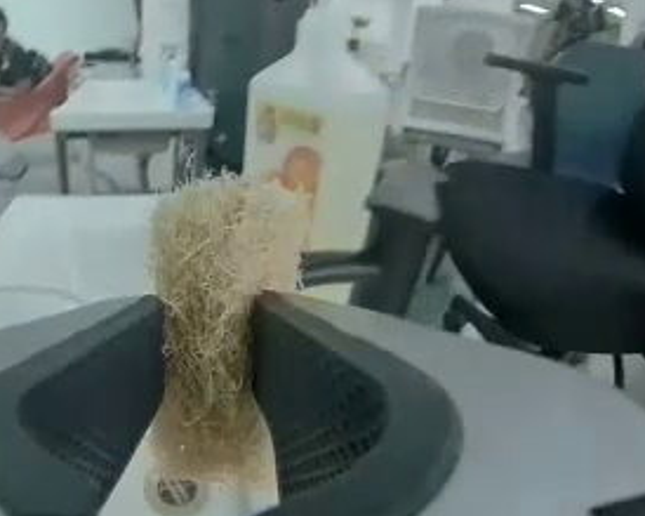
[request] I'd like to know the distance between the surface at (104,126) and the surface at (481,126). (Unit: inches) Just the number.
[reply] 53.7
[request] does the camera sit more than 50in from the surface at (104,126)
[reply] Nope.
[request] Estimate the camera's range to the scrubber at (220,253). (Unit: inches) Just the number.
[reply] 4.2
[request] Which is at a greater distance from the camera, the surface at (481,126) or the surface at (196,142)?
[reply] surface at (481,126)
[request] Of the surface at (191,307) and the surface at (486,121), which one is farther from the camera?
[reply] surface at (486,121)
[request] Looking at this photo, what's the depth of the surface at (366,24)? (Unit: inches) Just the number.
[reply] 97.9
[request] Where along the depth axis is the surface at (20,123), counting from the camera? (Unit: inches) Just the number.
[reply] 68.2
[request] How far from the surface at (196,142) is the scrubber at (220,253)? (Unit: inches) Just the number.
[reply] 38.7
